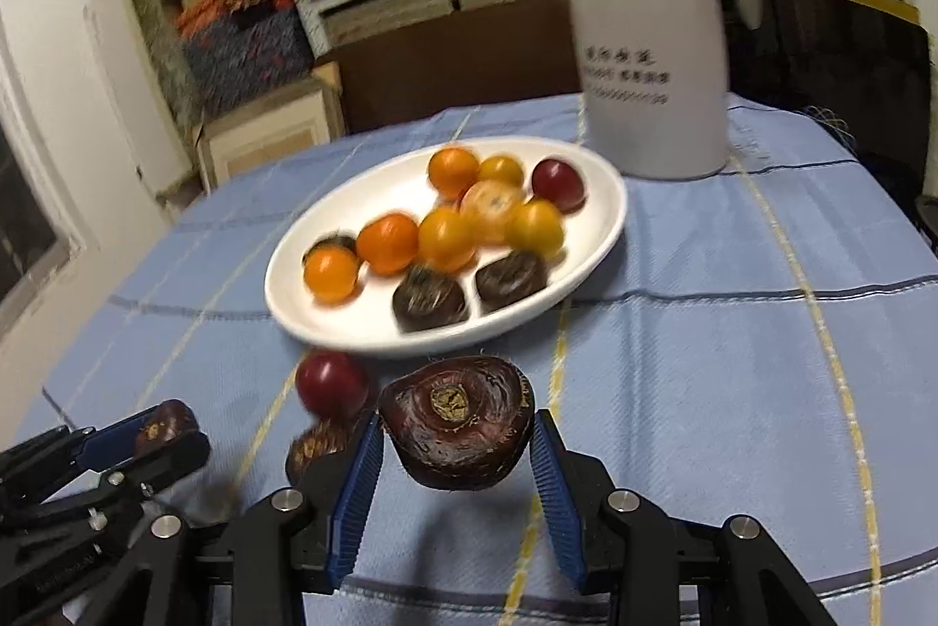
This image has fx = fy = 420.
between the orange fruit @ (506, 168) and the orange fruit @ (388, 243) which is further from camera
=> The orange fruit @ (506, 168) is more distant.
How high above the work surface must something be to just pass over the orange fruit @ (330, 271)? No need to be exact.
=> It reaches 0.04 m.
